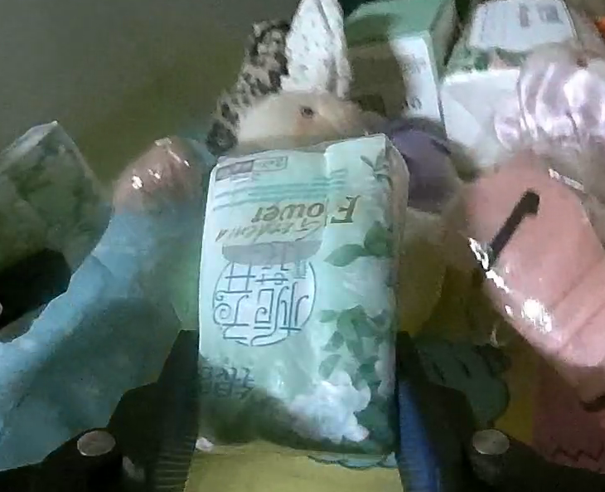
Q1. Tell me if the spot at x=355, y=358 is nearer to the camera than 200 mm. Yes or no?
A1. yes

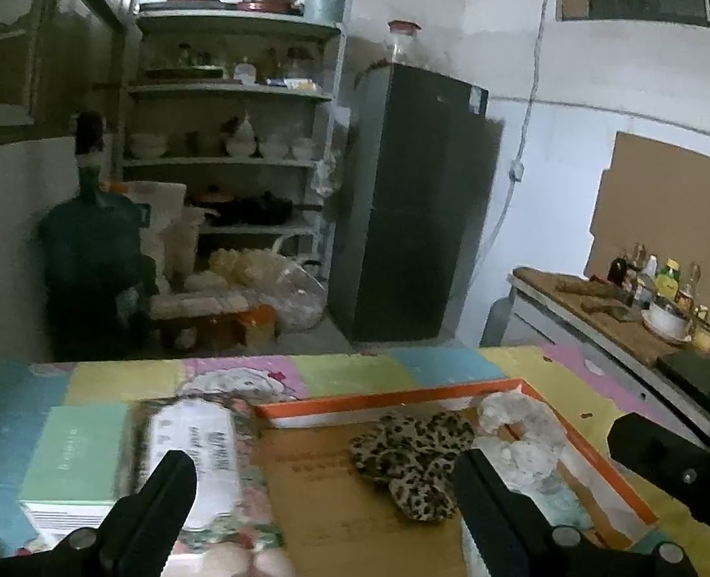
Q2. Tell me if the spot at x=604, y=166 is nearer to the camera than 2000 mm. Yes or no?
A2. yes

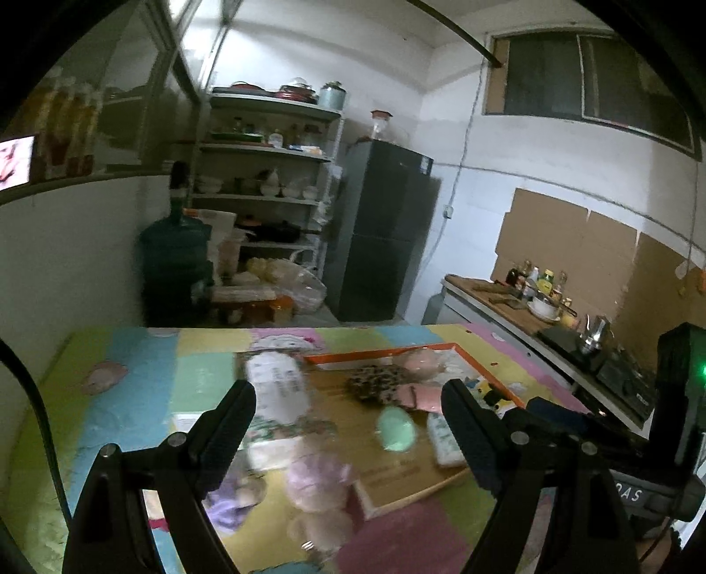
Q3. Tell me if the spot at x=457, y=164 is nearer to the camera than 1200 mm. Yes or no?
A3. no

